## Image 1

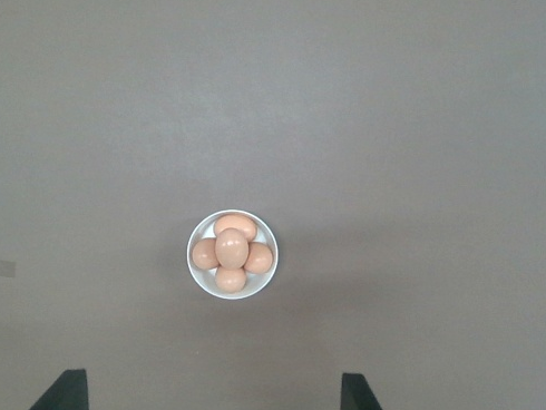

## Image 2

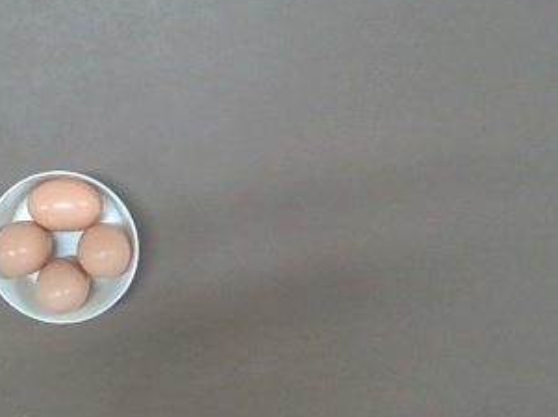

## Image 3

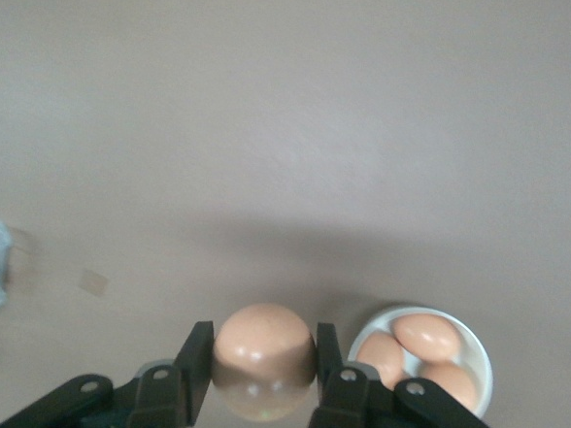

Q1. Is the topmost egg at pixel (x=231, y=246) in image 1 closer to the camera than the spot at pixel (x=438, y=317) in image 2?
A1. yes

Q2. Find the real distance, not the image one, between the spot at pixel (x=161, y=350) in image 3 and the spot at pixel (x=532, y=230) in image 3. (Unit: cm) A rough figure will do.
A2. 39 centimetres

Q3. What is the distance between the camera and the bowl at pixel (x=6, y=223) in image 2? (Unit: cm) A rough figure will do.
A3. 54 centimetres

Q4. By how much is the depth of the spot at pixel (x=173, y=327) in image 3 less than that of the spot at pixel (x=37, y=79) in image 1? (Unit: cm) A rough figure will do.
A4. 18 centimetres

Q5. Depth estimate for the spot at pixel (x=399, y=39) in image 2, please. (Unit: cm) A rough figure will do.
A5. 59 centimetres

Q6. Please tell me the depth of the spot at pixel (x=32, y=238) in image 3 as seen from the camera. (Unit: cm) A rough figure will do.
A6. 40 centimetres

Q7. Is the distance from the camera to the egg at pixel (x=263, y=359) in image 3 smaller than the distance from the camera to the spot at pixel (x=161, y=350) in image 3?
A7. yes

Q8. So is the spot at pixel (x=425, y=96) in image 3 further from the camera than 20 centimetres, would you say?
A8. yes

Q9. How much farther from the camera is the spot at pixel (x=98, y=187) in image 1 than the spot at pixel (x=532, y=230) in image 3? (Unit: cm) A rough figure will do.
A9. 25 centimetres

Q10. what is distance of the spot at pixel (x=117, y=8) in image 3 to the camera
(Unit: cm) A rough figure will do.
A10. 38 centimetres

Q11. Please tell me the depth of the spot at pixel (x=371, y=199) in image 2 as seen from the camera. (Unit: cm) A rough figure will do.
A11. 61 centimetres

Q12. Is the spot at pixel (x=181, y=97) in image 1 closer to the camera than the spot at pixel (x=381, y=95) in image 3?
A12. no

